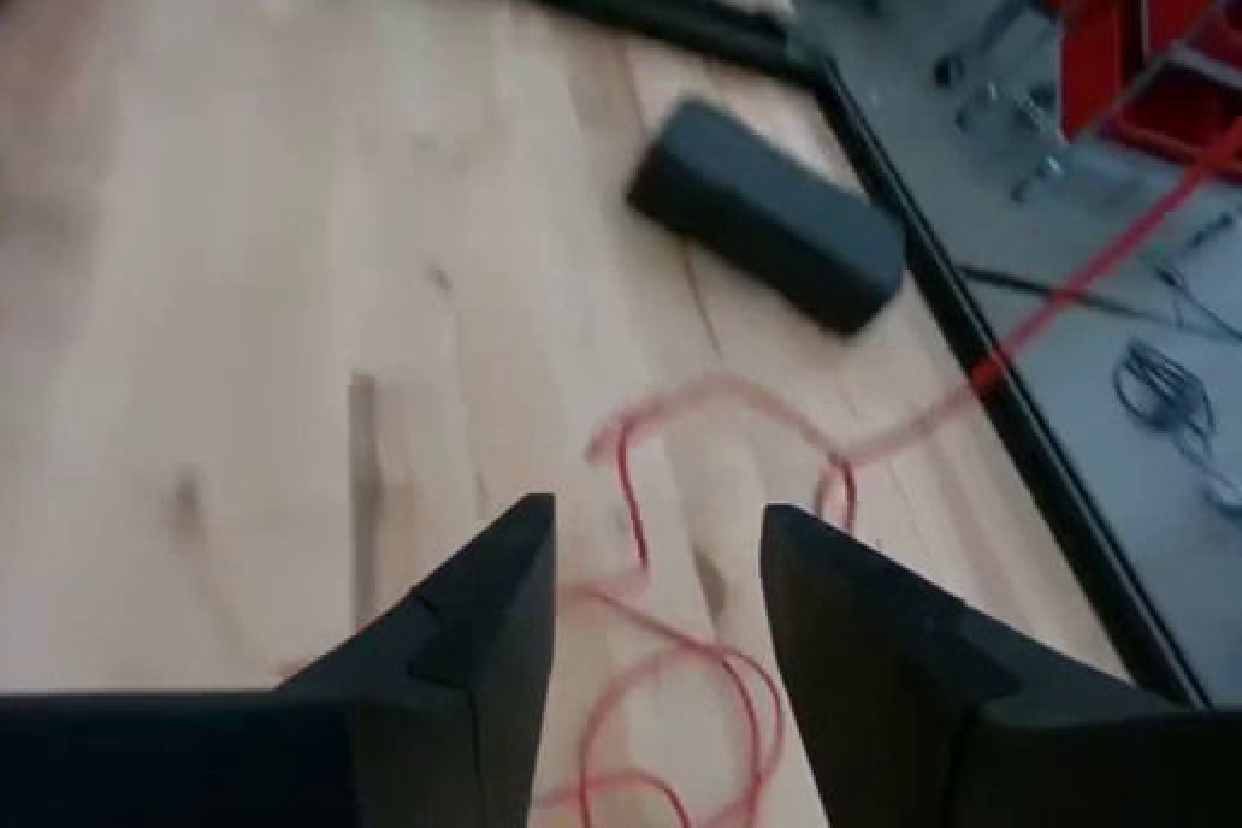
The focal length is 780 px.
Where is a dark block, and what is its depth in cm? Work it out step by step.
Position in the image: (718, 186)
Edges: (654, 144), (895, 294)
Size in the image = sqrt((895 - 654)^2 + (294 - 144)^2) = 284 px
Real size: about 15.2 cm
Distance from the camera = focal length * real size / size in the image = 780 * 15.2 / 284 = 41.7 cm
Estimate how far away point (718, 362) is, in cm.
38.5
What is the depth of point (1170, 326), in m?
2.58
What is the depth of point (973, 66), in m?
3.09
